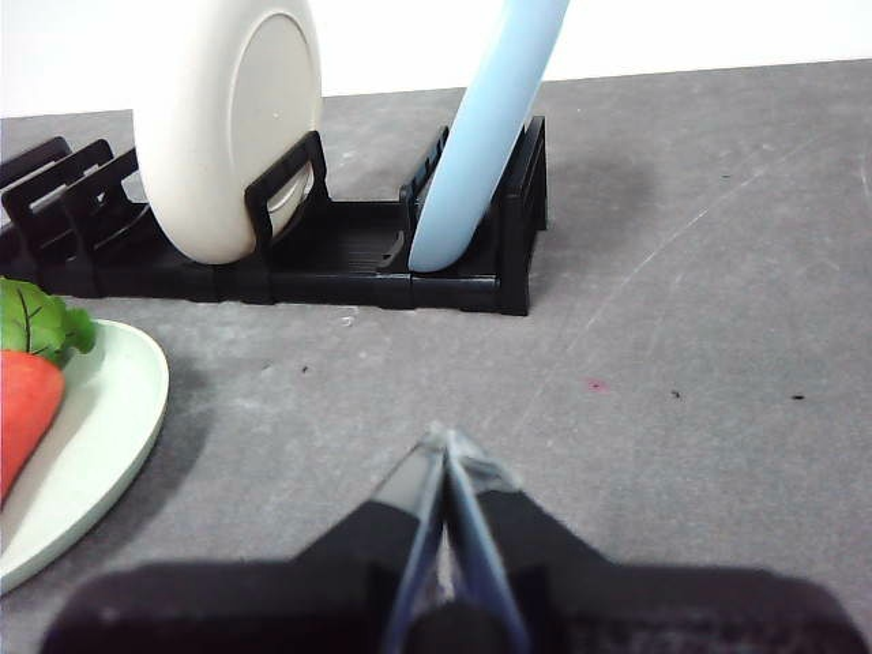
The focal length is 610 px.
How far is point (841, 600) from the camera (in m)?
0.212
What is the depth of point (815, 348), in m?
0.311
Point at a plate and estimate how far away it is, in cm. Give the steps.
Pixel: (96, 436)
Edges: (36, 573), (142, 332)
Size in pixels = √((142 - 36)² + (573 - 332)²) = 263 px
Physical size ≈ 13.6 cm
Depth = focal length × physical size / size in pixels = 610 × 13.6 / 263 = 31.5 cm
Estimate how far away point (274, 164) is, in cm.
39.1
